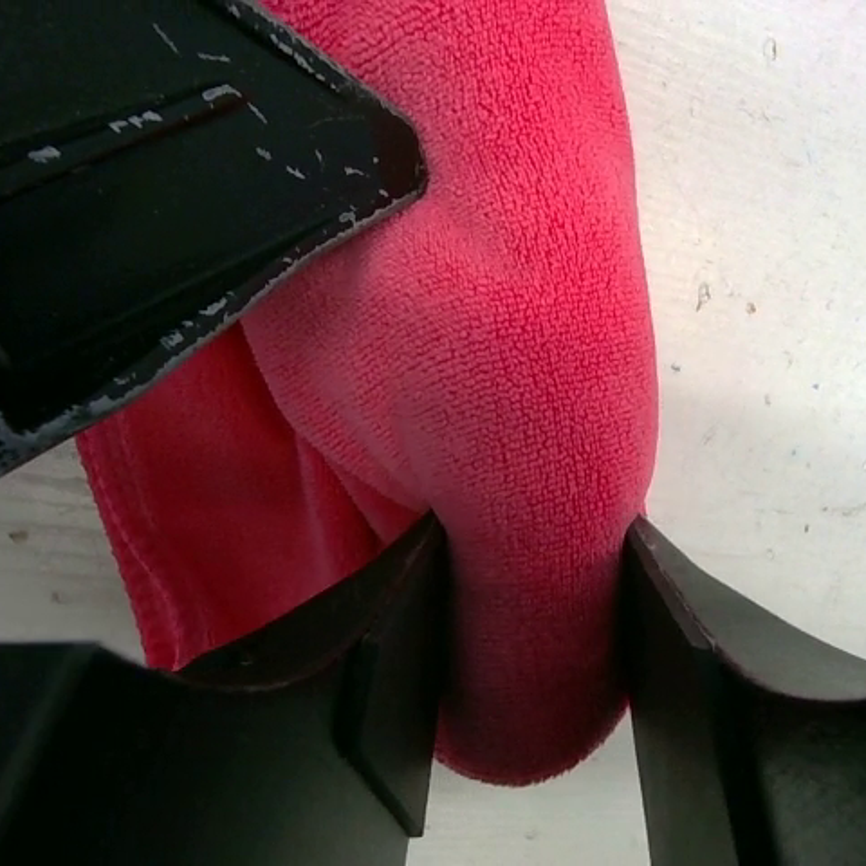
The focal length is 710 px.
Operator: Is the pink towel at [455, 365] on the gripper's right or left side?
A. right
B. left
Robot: B
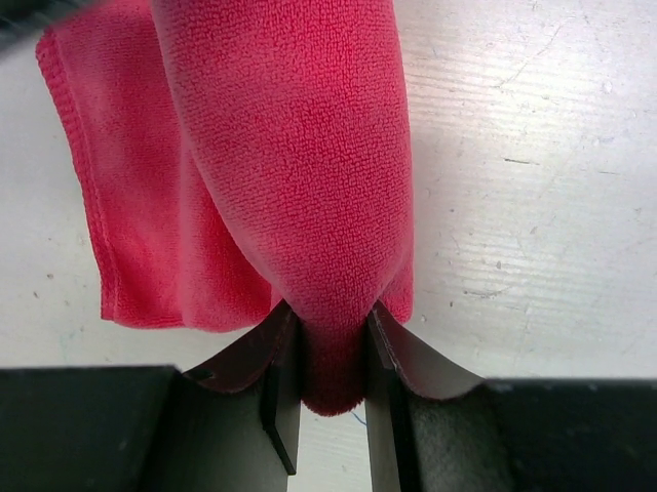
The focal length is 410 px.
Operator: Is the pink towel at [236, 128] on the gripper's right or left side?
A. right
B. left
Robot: B
